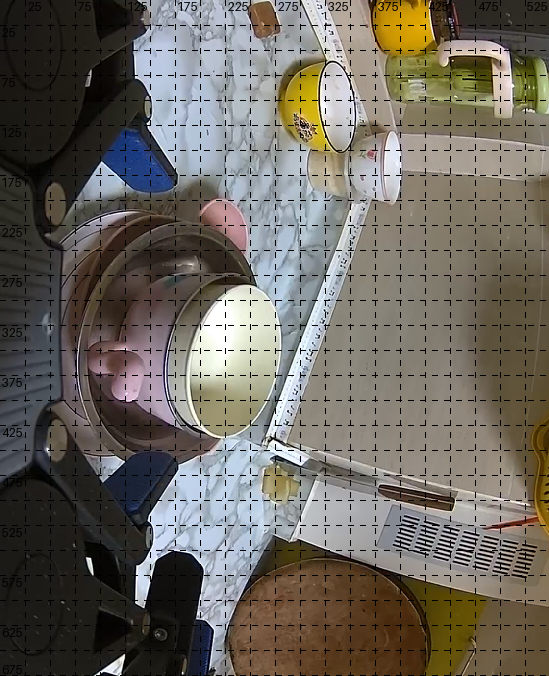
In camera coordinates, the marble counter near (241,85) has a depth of 41 cm.
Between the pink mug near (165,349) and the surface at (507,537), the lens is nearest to the pink mug near (165,349).
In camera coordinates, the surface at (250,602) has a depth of 65 cm.
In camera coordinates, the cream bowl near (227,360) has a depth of 35 cm.
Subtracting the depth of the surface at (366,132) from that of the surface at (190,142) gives -22 cm.
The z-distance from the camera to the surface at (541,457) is 37 cm.
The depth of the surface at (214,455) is 51 cm.
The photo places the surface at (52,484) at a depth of 6 cm.
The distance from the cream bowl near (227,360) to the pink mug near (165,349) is 10 cm.
